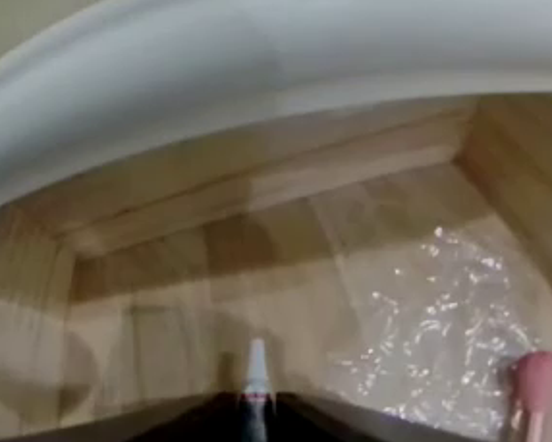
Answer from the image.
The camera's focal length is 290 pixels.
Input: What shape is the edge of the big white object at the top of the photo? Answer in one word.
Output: Curved
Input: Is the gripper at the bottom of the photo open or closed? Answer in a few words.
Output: It looks closed.
Input: If you measured straight from the spot at (381, 359) to the spot at (55, 369) with a ruler, what would you get?
Output: 7.2 inches
Input: Tell me the distance from the viewpoint to the drawer located at (161, 261).
Output: I'd estimate 7.1 inches.
Input: Quick sanity check: the spot at (251, 273) more than 9.2 inches out from the camera? True or false?
Output: false
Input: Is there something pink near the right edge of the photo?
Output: Yes, there is a pink object at the lower right.
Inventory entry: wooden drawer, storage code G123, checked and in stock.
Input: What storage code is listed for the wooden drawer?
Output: The storage code listed is G123.
Input: The drawer located at (161, 261) to the spot located at (255, 377), how far?
Output: About 4.1 inches, straight-line.
